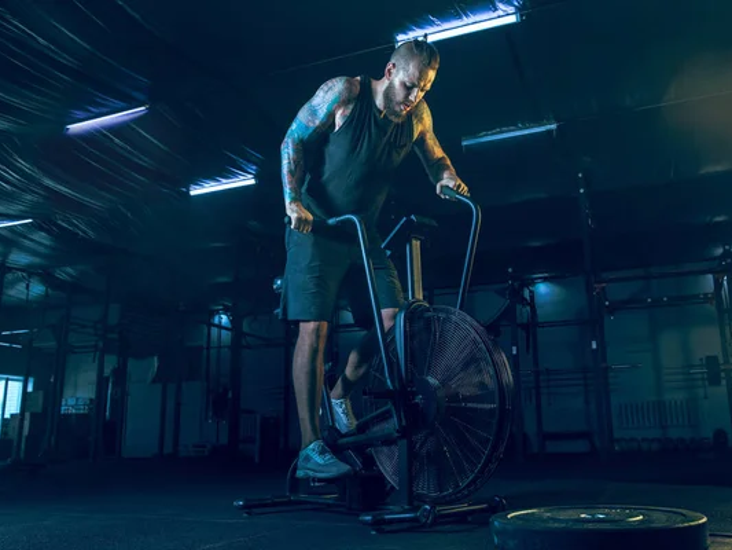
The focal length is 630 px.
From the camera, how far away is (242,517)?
2.17m

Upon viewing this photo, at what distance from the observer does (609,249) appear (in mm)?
7416

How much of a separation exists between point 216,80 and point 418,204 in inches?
130

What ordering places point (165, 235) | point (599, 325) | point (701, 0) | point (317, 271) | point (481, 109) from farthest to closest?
point (165, 235)
point (599, 325)
point (481, 109)
point (701, 0)
point (317, 271)

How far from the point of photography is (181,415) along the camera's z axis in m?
11.2

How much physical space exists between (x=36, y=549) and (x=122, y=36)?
335 centimetres

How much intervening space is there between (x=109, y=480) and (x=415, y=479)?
3582mm

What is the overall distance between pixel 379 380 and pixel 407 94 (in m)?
1.00

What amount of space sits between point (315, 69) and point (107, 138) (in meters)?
1.92

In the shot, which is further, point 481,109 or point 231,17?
point 481,109

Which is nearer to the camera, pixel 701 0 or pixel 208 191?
pixel 701 0

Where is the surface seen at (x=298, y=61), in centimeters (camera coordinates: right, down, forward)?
(-49, -155, 456)

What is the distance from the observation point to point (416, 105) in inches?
88.6

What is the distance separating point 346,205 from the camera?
2.23m

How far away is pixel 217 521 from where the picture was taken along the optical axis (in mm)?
2082

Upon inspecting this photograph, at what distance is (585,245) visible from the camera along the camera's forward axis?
236 inches

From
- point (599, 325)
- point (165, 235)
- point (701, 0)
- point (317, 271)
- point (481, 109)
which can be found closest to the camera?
point (317, 271)

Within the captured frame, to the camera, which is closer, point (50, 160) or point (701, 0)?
point (701, 0)

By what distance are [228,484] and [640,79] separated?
4.21 meters

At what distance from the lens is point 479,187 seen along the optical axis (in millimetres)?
6930

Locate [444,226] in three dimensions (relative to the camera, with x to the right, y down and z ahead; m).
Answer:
(0.98, -0.61, 7.88)

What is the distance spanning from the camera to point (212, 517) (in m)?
2.21

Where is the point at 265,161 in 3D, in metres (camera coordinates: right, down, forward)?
(-0.96, -1.09, 6.07)
